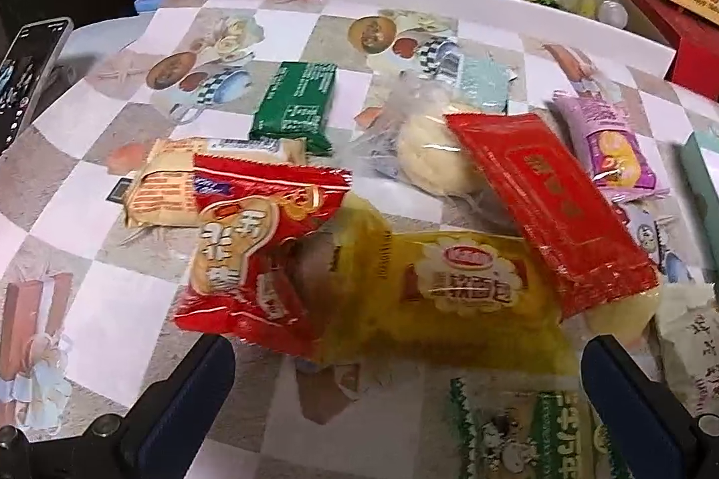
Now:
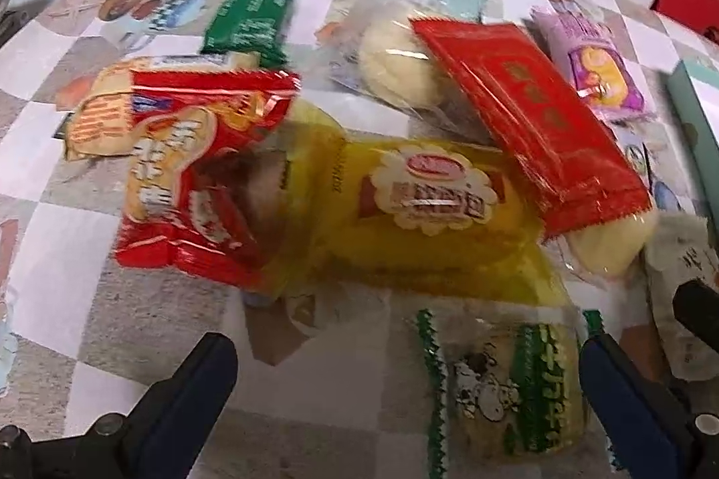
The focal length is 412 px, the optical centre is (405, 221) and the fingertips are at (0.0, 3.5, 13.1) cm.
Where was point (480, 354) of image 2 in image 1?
[504, 417]
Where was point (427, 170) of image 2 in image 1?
[461, 261]
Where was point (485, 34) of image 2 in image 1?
[510, 127]
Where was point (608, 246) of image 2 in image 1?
[621, 319]
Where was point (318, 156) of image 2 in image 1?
[365, 244]
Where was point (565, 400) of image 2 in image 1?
[577, 455]
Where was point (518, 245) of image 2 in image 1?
[540, 325]
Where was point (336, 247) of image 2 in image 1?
[382, 325]
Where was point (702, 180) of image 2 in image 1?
[712, 248]
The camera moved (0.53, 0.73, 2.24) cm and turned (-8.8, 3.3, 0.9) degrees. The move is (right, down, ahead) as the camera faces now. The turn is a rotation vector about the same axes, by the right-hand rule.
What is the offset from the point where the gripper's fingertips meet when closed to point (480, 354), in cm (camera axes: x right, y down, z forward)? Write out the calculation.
Match in image 1: (504, 417)
Lens distortion: too large to triangulate
Depth ≈ 12.6 cm
Right of the camera ≈ 2.4 cm
Down from the camera ≈ 4.3 cm
Offset = (right, down, depth) - fingertips = (2.4, 4.3, 12.6) - (0.0, 3.5, 13.1) = (2.4, 0.8, -0.5) cm
If I closed now, would that point be between the fingertips? maybe
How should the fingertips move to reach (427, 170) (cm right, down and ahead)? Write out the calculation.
Match in image 1: (461, 261)
Lens distortion: small
Corrected for the turn = (461, 261) rotated by (8.8, -3.3, -0.9) degrees = (437, 197)
Disparity in y = 197 - 170 = 27 px
Pixels from centre = 197 - 221 = -24 px
Depth = (focal length × move down - pixels from centre × move ahead) / disparity = (412 × 0.73 - (-24) × 2.24) / 27 = (300.76 - (-53.76)) / 27 = 354.52 / 27 = 13.1 cm
Right of the camera = (x - centre x) × depth / focal length = (427 - 405) × 13.1 / 412 = 0.7 cm
Down from the camera = (y - centre y) × depth / focal length = (170 - 221) × 13.1 / 412 = -1.6 cm
Offset = (right, down, depth) - fingertips = (0.7, -1.6, 13.1) - (0.0, 3.5, 13.1) = (0.7, -5.1, 0.0) cm
If I closed now, would that point be between the fingertips? no
